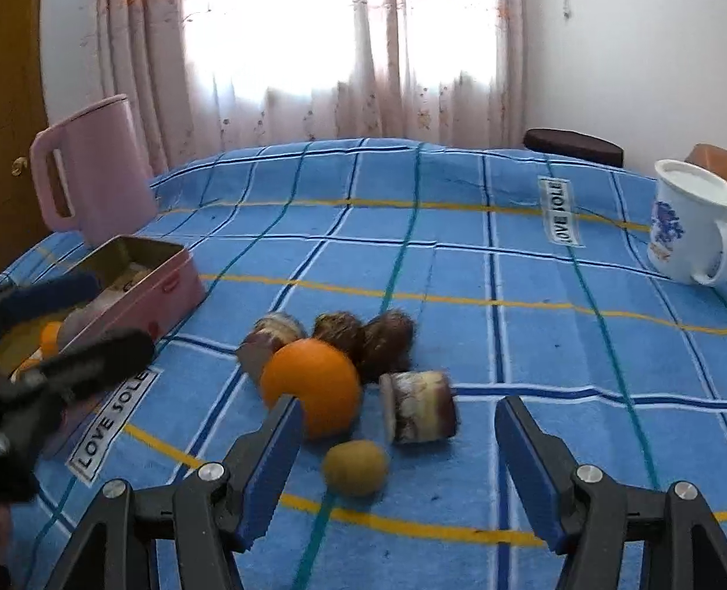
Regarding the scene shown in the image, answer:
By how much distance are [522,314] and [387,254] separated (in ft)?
0.418

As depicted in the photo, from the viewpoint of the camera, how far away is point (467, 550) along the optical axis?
0.108 meters

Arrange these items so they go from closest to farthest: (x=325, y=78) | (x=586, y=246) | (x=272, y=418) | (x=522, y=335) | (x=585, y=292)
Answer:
(x=272, y=418) < (x=522, y=335) < (x=585, y=292) < (x=586, y=246) < (x=325, y=78)

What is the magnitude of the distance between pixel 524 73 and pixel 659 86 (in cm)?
94.7

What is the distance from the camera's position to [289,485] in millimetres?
145

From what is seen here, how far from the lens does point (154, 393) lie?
0.195 m

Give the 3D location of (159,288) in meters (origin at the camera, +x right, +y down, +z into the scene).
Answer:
(-0.153, -0.006, 0.236)

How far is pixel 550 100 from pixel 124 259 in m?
2.535

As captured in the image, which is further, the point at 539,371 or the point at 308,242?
the point at 308,242

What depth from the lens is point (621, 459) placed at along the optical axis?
0.399 ft

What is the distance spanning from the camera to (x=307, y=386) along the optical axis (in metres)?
0.146

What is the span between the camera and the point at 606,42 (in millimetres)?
1414

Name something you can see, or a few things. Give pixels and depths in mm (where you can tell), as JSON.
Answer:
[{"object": "white mug", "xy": [690, 221], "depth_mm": 201}, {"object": "orange", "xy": [312, 384], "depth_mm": 146}, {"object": "open tin box", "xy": [160, 279], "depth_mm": 238}, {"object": "pink pitcher", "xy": [96, 169]}, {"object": "small yellow-green fruit", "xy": [355, 468], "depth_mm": 131}]

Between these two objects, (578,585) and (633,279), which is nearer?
(578,585)

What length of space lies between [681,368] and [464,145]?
6.571 ft

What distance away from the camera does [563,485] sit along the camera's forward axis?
0.202 ft

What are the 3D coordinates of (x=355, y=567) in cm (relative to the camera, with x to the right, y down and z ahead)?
(-0.6, 10.5, 10.9)

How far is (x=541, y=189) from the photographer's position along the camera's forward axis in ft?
1.088
